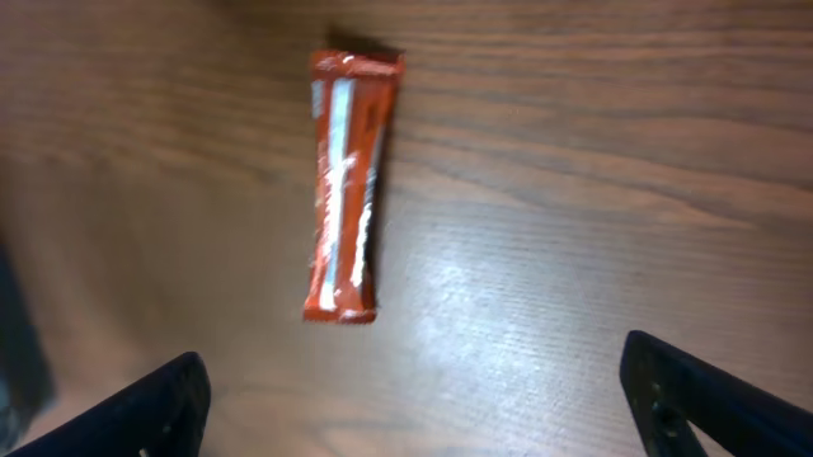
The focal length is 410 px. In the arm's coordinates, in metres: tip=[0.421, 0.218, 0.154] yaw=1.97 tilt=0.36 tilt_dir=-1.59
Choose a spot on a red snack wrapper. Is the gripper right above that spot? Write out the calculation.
Red snack wrapper: at (353, 84)
Where the gripper would land: (494, 214)
Error right in the picture: about -0.076 m
Error up in the picture: about 0.071 m
Picture right, in the arm's axes = (cos(yaw), sin(yaw)) = (cos(1.97), sin(1.97)) = (-0.389, 0.921)
Picture up, in the arm's axes = (-sin(yaw), cos(yaw)) = (-0.921, -0.389)
Move = error right * picture right + error up * picture up = -0.076 * (-0.389, 0.921) + 0.071 * (-0.921, -0.389) = (-0.036, -0.098) m
New position = tip + move = (0.421, 0.218) + (-0.036, -0.098) = (0.385, 0.120) m
Length of the move = sqrt((-0.036)^2 + (-0.098)^2) = 0.104 m
Lined up (within 0.02 m)? 0.104 >= 0.02, so no
